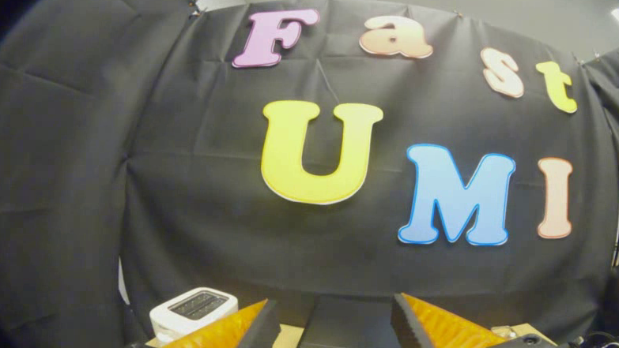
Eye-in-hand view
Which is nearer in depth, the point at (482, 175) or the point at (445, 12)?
The point at (482, 175).
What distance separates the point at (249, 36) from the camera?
About 82.6 cm.
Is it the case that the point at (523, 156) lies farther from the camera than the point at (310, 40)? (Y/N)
N.
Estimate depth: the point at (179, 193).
About 73.0 cm.
